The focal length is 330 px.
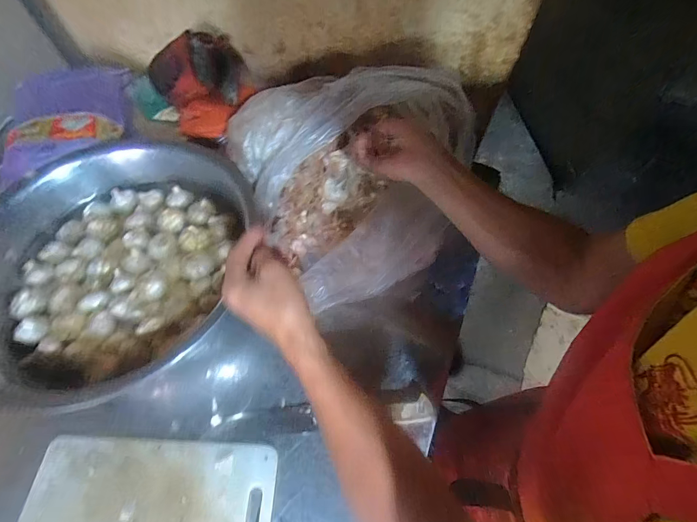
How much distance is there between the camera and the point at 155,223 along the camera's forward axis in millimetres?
588

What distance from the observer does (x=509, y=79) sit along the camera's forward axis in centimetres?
60.3

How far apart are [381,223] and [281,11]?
427mm

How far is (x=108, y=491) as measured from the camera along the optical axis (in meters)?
0.46

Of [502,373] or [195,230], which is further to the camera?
[502,373]

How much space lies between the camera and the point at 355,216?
58.6 centimetres

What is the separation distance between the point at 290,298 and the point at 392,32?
1.950 feet

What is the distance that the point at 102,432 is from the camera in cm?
50.9

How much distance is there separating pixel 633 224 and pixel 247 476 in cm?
57.6

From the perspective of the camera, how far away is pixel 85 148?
77.9cm

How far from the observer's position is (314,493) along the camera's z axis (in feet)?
1.58

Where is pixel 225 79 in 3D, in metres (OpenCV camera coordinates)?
(-0.308, -0.456, 0.830)

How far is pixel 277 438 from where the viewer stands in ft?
1.65

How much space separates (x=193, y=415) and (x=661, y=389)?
1.877 ft

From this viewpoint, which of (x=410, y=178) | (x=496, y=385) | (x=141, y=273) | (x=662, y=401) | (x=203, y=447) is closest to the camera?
(x=662, y=401)

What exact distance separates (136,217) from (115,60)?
65.8cm

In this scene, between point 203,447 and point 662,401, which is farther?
point 203,447

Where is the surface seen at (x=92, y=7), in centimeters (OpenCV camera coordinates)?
(-62.8, -62.1, 81.2)

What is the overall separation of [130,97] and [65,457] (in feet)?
2.77

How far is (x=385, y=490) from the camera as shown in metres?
0.28

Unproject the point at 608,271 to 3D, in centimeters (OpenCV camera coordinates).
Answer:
(28.4, 1.2, 36.1)

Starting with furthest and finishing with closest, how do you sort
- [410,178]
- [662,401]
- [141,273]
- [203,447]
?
[141,273] > [203,447] > [410,178] > [662,401]

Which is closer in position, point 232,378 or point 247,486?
point 247,486
